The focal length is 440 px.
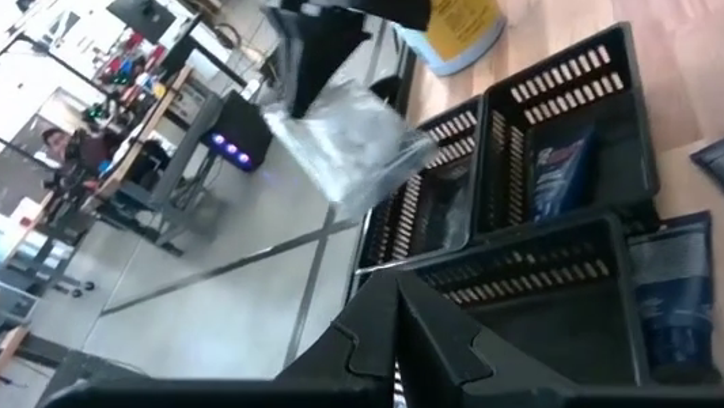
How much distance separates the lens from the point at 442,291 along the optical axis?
1.111 feet

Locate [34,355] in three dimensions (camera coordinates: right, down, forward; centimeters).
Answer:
(-189.8, 87.8, 246.0)

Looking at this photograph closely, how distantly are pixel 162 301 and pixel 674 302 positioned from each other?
3898 millimetres

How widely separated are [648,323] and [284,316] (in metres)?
2.097

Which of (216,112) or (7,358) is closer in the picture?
(7,358)

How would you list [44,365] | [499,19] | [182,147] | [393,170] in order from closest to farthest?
1. [393,170]
2. [499,19]
3. [44,365]
4. [182,147]

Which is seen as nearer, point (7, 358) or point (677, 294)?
point (677, 294)

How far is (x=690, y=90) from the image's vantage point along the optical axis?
0.311 metres

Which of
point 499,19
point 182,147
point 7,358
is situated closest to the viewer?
point 499,19

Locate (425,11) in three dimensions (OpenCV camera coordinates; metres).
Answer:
(0.036, -0.108, 0.252)

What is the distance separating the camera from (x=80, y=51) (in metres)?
4.081

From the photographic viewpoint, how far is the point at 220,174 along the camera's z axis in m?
4.309

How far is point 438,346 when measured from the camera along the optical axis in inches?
2.63

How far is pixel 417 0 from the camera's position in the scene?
247 millimetres

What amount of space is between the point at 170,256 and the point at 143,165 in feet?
3.192

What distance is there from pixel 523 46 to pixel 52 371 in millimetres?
3224

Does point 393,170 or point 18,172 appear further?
point 18,172

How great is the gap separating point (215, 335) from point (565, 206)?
8.674 feet

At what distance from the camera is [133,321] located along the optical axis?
3.758 meters

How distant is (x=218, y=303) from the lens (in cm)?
283.1

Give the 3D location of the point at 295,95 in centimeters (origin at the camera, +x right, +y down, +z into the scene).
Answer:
(-4.8, -7.8, 32.2)

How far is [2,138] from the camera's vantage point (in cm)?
383.5

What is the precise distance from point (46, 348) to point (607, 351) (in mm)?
3143
